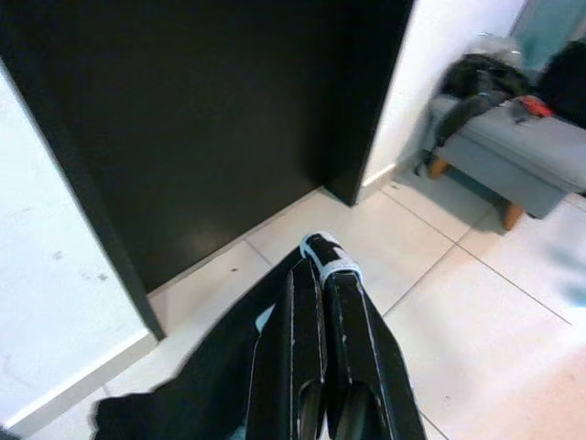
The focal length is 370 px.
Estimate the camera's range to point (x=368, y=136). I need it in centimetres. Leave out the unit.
112.7
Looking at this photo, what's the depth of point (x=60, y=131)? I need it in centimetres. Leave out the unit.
48.0
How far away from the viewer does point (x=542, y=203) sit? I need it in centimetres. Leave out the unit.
117.9
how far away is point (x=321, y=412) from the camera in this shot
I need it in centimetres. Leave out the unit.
7.4
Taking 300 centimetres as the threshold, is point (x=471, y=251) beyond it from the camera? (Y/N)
N
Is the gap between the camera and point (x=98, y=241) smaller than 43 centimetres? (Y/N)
N
